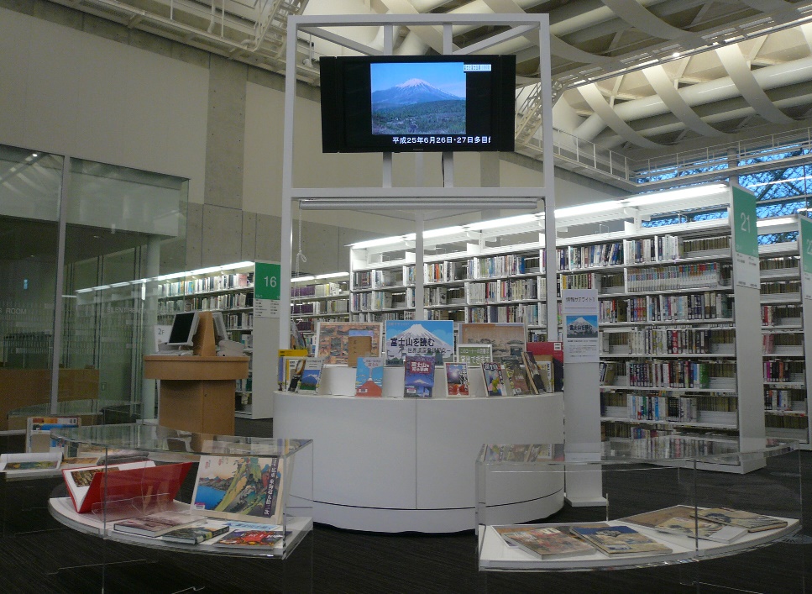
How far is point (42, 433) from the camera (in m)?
3.98
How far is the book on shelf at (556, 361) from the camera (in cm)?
466.0
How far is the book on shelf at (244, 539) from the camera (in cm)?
219.5
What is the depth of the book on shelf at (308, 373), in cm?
426.6
